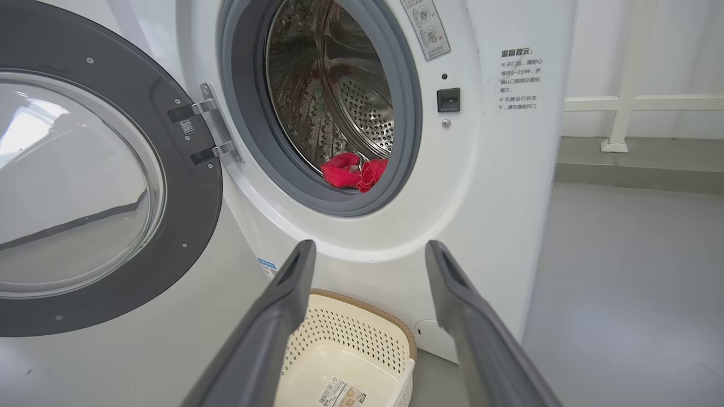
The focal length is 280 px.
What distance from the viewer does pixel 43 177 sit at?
358 millimetres

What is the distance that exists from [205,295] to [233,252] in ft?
0.679

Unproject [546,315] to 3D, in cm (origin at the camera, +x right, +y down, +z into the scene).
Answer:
(39.0, 18.5, 57.0)

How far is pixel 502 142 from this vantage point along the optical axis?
0.822 ft

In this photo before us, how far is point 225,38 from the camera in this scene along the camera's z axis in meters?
0.378

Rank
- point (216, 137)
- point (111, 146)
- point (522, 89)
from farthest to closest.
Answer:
point (216, 137)
point (111, 146)
point (522, 89)

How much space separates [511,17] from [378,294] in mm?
413

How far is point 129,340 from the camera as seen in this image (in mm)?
773

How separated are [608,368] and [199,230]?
0.763 meters

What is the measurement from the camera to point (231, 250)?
1.059 m

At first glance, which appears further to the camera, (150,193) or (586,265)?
(586,265)

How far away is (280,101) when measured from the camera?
0.546 meters

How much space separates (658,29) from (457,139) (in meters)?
1.053

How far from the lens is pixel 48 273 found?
38.9 centimetres

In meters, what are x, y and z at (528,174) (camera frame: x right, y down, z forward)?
(0.156, -0.048, 0.254)

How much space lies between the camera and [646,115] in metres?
0.912

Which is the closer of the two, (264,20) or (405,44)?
(405,44)

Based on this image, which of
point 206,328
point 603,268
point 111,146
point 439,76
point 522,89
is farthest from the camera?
point 206,328

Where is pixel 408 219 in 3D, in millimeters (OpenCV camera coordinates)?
(68, -9, 384)

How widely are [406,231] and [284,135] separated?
0.317 meters

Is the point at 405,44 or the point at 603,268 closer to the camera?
the point at 405,44

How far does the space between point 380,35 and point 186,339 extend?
0.821 m

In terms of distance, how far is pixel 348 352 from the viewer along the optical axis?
58.1 centimetres
